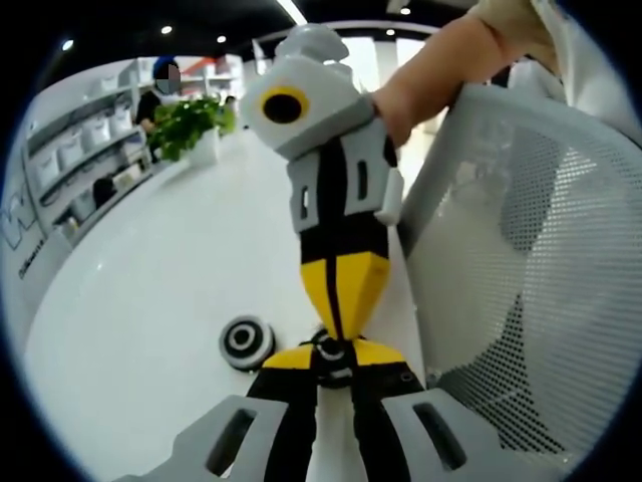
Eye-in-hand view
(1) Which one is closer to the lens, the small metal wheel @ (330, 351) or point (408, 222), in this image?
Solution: small metal wheel @ (330, 351)
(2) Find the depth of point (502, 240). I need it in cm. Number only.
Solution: 12.5
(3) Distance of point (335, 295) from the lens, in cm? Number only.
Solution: 11.7
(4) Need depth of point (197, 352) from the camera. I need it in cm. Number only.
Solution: 14.1
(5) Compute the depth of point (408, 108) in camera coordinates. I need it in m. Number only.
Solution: 0.172
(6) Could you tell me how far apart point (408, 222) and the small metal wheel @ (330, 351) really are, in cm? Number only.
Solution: 18.5
